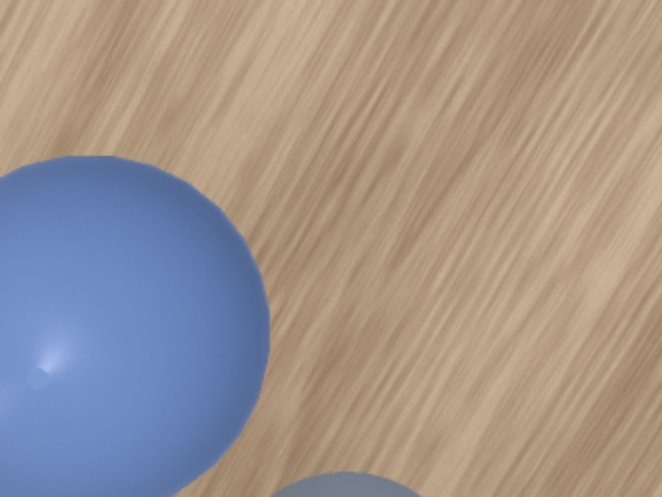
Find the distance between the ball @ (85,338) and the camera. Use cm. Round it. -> 11
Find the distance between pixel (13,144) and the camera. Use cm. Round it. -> 16
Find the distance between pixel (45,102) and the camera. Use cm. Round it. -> 16
